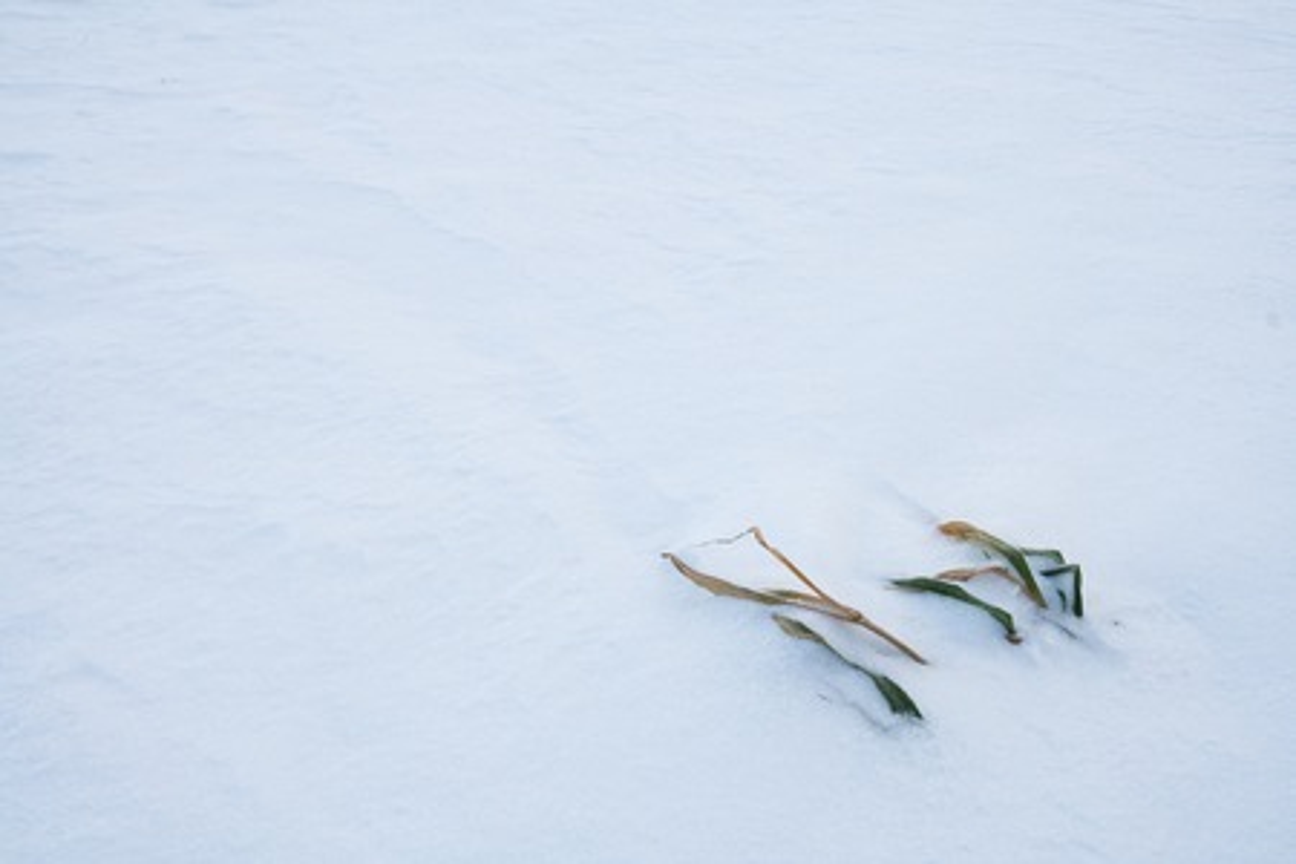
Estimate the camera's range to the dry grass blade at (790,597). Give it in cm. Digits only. 94.5
